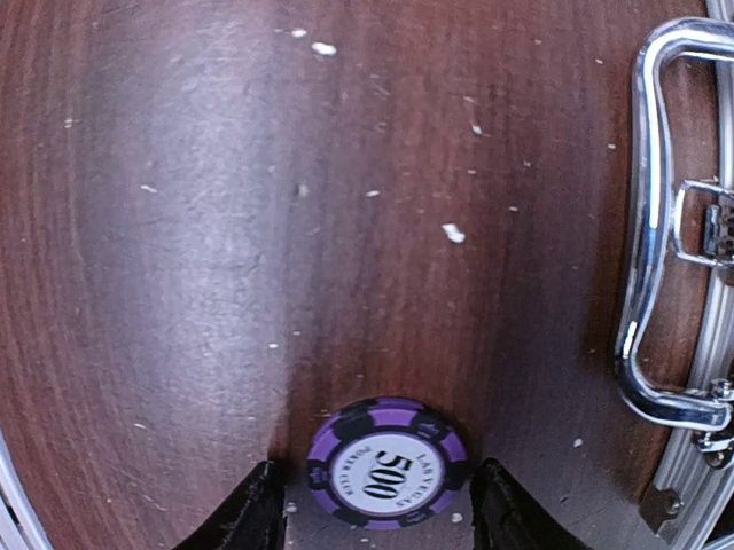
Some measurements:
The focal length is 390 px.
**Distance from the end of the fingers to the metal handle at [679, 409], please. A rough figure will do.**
approximately 8cm

